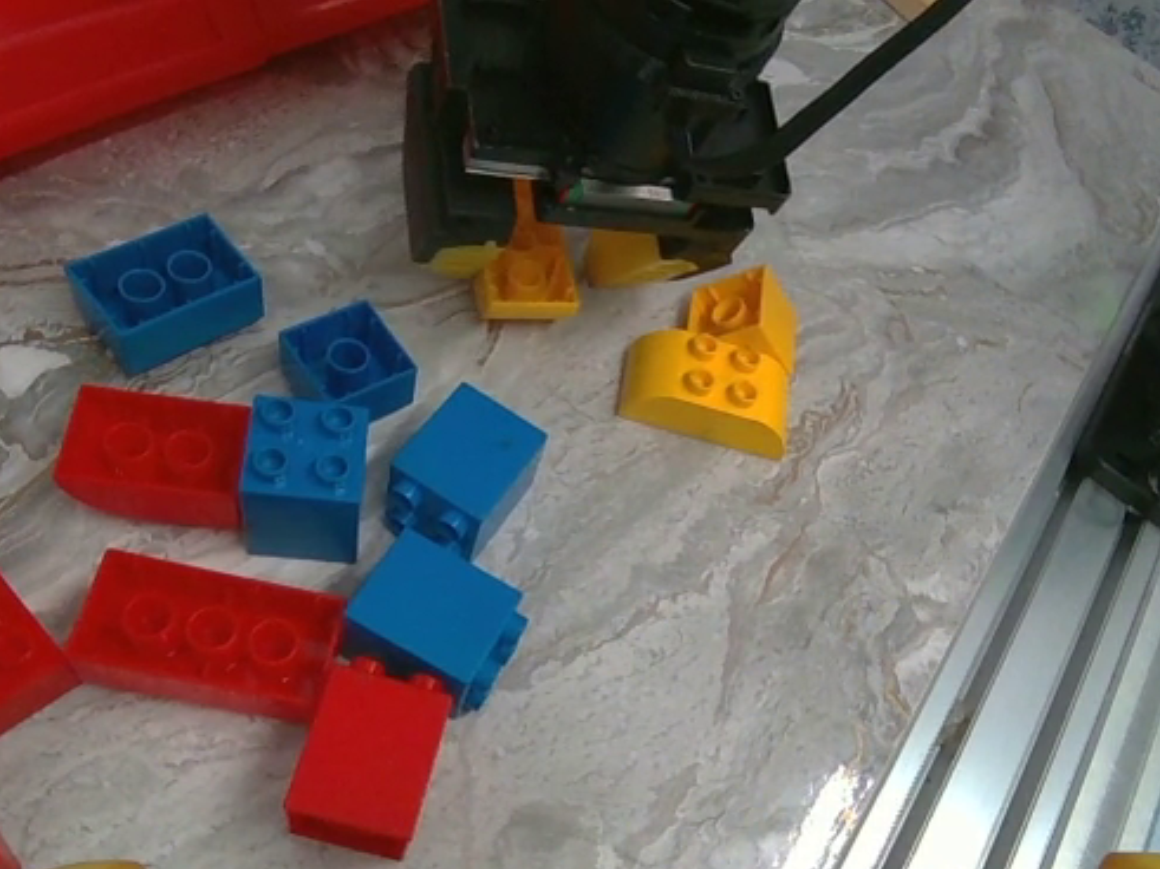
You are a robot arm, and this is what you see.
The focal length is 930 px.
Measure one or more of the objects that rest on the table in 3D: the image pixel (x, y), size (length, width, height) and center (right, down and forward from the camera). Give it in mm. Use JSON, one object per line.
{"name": "red toy brick", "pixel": [152, 626], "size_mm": [63, 33, 23], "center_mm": [-99, 57, 248]}
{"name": "blue toy brick", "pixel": [303, 468], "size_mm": [33, 32, 42], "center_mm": [-79, 15, 270]}
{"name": "red toy brick", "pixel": [150, 456], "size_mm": [47, 33, 24], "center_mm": [-122, 10, 274]}
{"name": "blue toy brick", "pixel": [461, 473], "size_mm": [44, 36, 32], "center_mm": [-36, 17, 288]}
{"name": "blue toy brick", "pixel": [154, 298], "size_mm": [52, 38, 23], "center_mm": [-131, -42, 307]}

